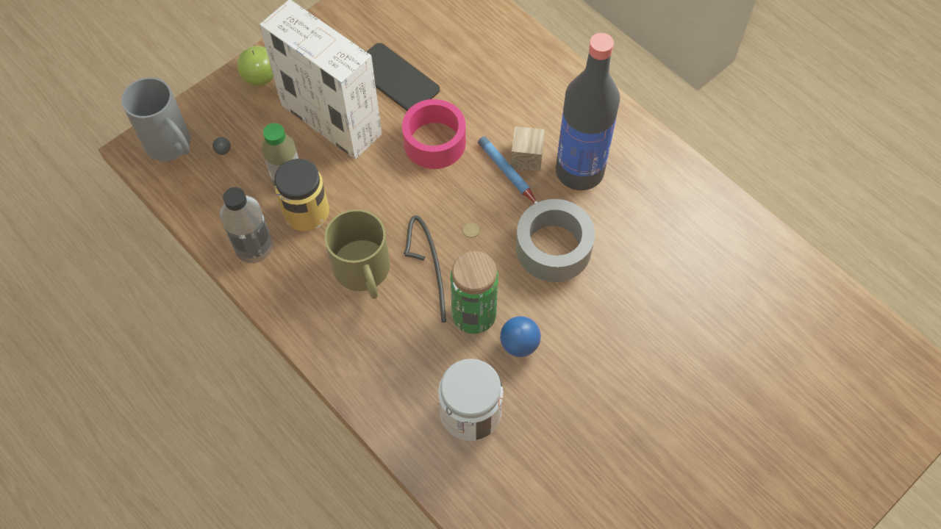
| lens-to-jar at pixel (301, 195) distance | 1.45 m. |
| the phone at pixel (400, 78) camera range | 1.66 m. |
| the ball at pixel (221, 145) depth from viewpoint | 1.58 m. |
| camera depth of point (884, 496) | 1.35 m. |
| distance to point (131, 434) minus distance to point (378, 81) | 0.57 m. |
